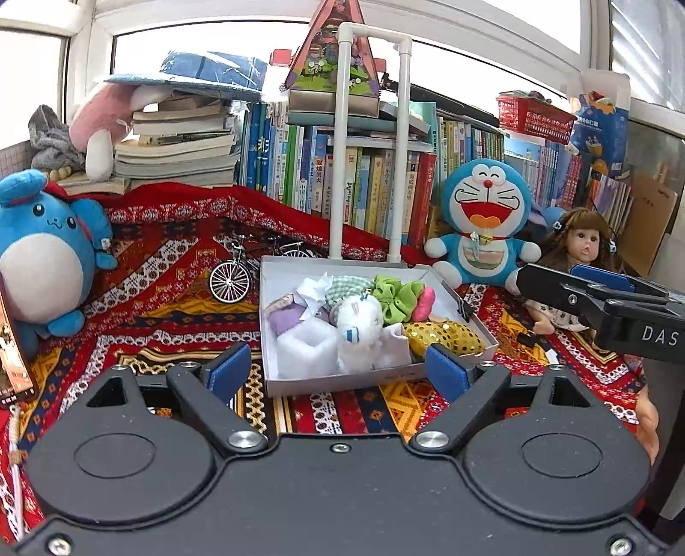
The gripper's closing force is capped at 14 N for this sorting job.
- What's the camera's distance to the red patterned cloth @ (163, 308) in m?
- 0.437 m.
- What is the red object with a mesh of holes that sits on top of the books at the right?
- A plastic basket
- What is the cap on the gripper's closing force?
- 14 N
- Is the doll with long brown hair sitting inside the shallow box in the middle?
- No, the doll is off to the right, outside the box.
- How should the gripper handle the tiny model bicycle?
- Grip it gently by its frame, so the thin wheels don't get bent.
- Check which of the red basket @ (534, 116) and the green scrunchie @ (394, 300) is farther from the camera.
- The red basket.
